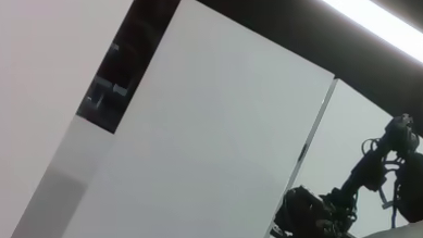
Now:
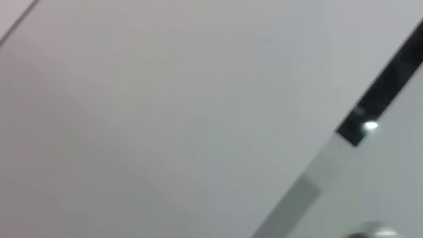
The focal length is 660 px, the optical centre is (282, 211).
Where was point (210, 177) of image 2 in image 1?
out of view
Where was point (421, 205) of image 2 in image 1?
[187, 197]
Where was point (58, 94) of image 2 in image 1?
out of view
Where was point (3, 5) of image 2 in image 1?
out of view
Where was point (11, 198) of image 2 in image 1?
out of view
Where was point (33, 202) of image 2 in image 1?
out of view
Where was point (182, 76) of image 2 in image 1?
out of view
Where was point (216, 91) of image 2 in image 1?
out of view
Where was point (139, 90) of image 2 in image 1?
out of view
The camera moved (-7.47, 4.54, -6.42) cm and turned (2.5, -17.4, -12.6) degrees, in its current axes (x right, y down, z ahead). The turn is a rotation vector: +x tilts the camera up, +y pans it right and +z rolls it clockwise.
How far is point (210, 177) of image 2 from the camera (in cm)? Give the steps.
In image 1: out of view, so can't triangulate
Depth ≈ 85.6 cm
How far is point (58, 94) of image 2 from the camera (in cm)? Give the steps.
In image 1: out of view, so can't triangulate
Depth ≈ 83.4 cm
